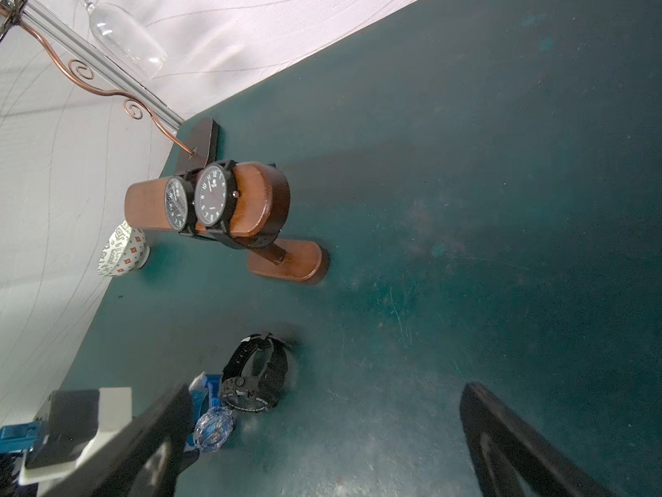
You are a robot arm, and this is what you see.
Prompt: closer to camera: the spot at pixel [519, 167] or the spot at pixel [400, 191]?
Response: The spot at pixel [519, 167].

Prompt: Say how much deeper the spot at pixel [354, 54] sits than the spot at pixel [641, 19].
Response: Approx. 21.6 centimetres.

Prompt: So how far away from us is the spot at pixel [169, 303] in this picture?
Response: Approx. 47.3 centimetres.

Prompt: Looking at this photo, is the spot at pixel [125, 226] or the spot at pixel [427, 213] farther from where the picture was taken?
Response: The spot at pixel [125, 226].

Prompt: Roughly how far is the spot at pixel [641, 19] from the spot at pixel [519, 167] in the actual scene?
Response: Approx. 15.5 centimetres.

